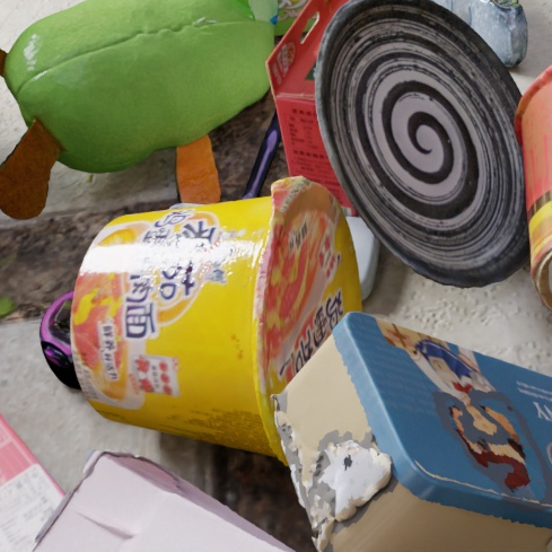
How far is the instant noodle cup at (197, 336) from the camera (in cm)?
52.3
